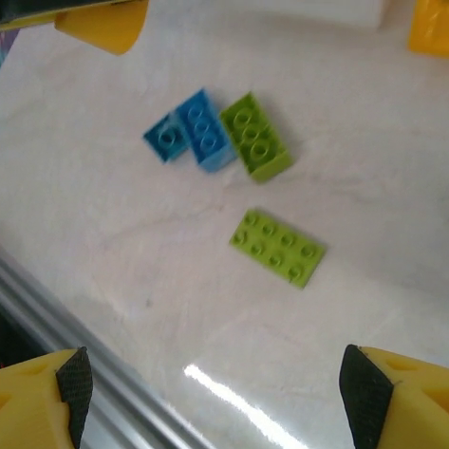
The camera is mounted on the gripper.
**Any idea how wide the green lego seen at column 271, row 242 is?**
3 centimeters

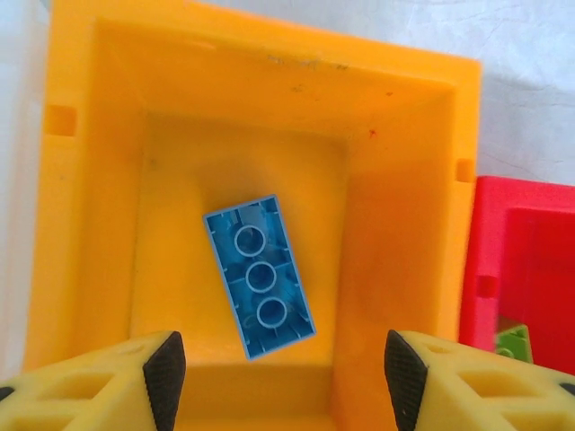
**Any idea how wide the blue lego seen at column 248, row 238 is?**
3 centimeters

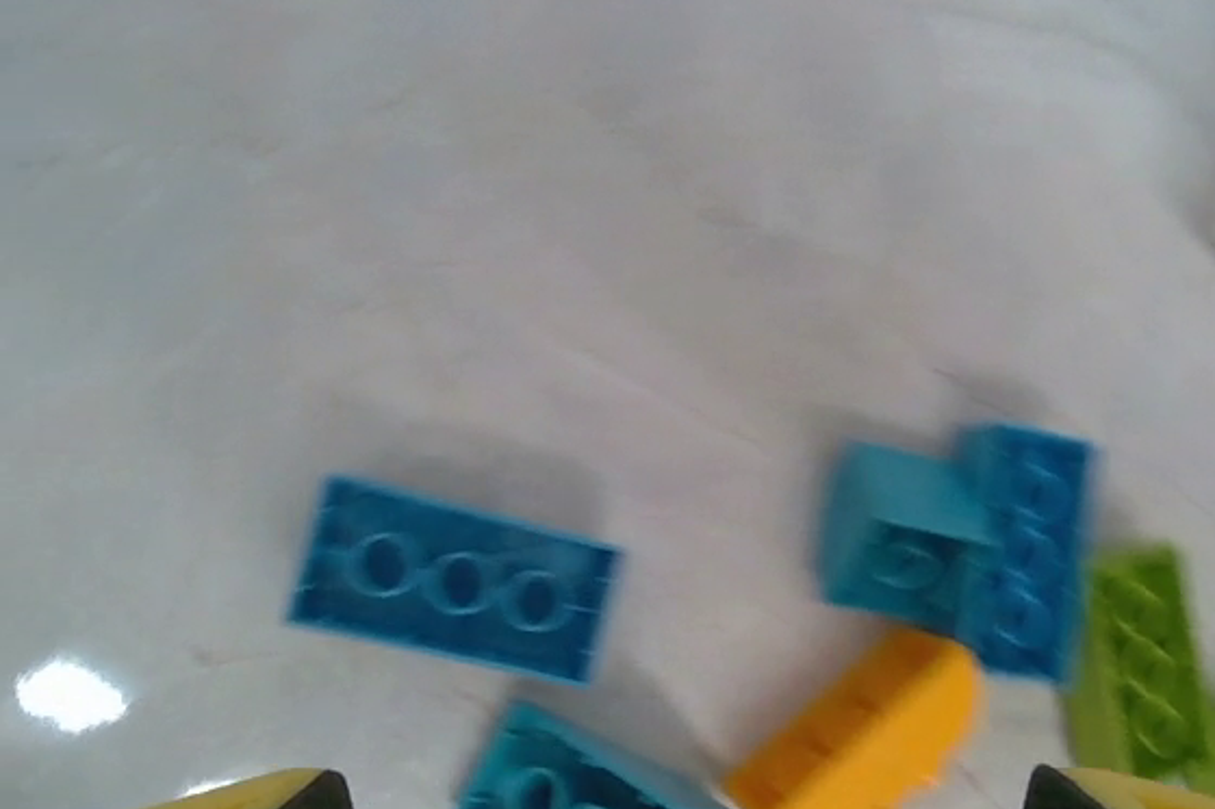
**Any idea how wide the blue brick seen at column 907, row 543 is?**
4 centimeters

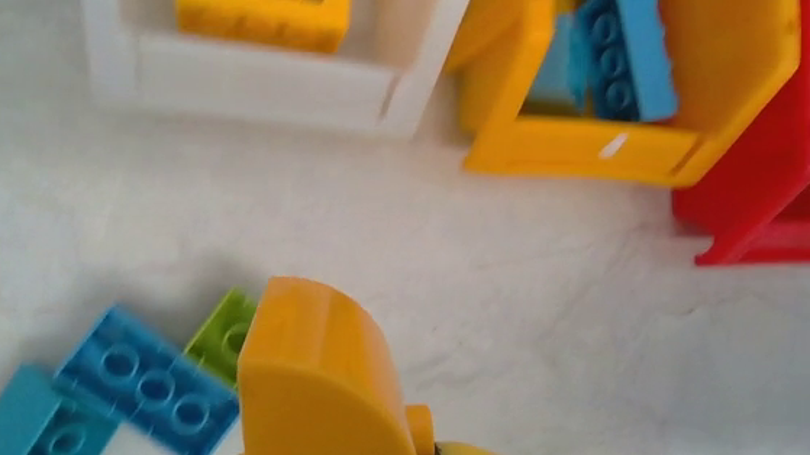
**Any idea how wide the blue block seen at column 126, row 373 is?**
3 centimeters

